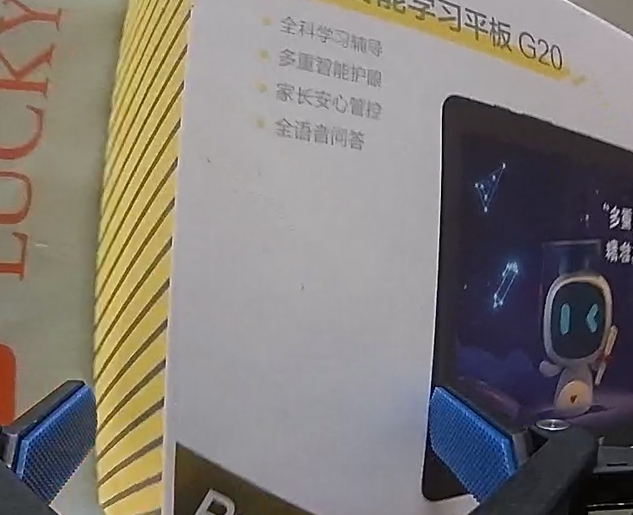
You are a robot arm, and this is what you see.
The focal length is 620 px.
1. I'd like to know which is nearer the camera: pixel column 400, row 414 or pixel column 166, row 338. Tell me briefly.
That would be pixel column 166, row 338.
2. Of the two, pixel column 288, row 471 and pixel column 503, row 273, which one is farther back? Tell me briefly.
Pixel column 503, row 273, I'd say.
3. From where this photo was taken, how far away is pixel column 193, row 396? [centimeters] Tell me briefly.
Around 12.5 centimeters.
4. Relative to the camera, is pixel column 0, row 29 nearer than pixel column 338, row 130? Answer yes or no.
No
